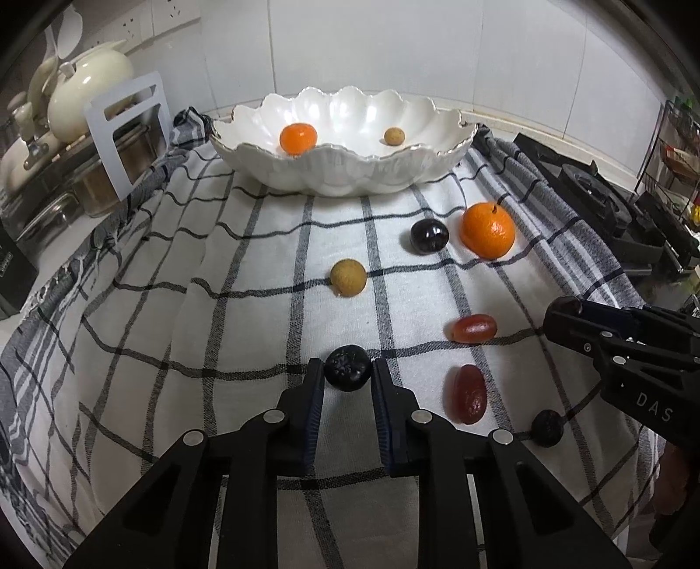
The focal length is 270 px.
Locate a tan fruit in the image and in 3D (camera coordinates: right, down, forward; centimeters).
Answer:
(394,135), at (5.9, -20.0, 28.6)

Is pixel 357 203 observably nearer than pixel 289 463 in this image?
No

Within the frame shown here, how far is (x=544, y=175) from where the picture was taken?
0.699ft

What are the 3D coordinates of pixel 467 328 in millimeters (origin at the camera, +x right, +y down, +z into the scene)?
(69, 18, 143)

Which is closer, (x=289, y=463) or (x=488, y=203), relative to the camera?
(x=289, y=463)

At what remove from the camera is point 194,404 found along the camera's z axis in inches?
4.86

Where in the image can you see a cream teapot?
[71, 99]

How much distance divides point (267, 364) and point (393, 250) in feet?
0.389

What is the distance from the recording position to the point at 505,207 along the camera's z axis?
220mm

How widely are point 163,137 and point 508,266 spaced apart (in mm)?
496

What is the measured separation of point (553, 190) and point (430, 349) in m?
0.226

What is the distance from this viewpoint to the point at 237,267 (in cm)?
18.4

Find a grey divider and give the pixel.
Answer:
[127,131]

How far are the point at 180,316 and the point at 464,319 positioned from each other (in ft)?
0.562

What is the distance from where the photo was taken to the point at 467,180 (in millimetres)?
265

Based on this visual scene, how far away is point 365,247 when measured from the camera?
7.71 inches

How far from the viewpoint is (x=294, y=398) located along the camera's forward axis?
87mm

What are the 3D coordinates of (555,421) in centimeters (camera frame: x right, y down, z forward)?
(11.5, 6.8, 10.3)

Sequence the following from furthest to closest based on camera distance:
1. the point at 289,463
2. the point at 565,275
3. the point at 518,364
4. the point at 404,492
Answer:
1. the point at 565,275
2. the point at 518,364
3. the point at 404,492
4. the point at 289,463

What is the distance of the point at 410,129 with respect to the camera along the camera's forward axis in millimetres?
307

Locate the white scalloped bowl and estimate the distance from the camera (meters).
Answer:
(350, 175), 0.179 meters

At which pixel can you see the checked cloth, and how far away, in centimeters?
(245, 271), 18.2 centimeters

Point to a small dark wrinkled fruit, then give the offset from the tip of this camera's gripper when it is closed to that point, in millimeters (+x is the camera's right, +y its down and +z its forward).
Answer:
(348, 371), offset (1, -2, -16)
